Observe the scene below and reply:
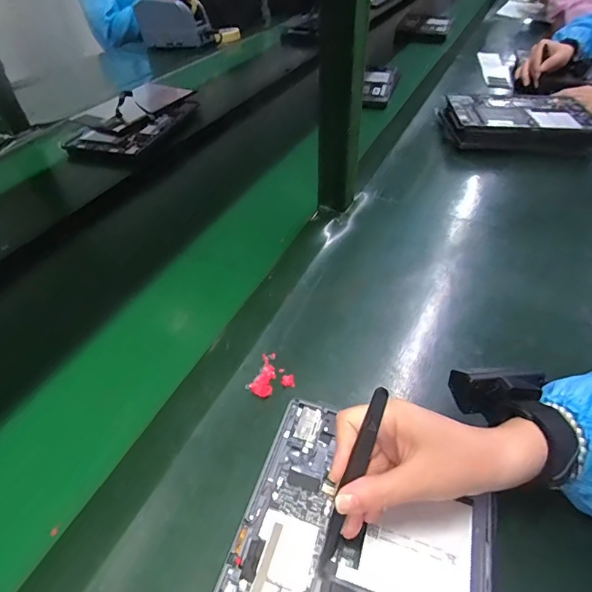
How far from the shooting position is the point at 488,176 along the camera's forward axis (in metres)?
0.702

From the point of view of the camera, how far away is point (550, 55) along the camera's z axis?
0.917 meters

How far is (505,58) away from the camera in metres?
1.192

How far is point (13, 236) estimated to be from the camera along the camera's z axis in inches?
32.53

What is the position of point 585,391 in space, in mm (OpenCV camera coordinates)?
(214, 70, 310)

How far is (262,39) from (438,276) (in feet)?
4.886

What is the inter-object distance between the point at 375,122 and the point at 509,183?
0.377 m

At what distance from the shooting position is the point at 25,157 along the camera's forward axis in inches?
33.63

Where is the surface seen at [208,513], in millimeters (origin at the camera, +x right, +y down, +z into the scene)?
(-67, 168, 332)

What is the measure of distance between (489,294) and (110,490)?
43.9 centimetres

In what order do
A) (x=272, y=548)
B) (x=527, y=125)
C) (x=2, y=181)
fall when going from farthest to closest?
1. (x=2, y=181)
2. (x=527, y=125)
3. (x=272, y=548)

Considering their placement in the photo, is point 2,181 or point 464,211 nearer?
point 464,211

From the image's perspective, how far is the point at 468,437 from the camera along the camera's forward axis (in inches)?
10.90

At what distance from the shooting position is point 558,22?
1.386 meters

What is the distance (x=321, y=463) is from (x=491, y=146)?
657 millimetres

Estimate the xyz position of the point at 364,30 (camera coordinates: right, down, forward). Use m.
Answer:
(0.076, -0.297, 0.460)

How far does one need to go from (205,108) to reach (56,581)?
144.8 centimetres

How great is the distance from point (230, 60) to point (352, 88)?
1.469 m

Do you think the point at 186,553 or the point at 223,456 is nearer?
the point at 186,553

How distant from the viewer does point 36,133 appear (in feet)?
2.792

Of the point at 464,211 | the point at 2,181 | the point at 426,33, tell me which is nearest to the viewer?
the point at 464,211

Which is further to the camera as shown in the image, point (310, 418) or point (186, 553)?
point (310, 418)

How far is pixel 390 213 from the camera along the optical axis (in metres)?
0.621
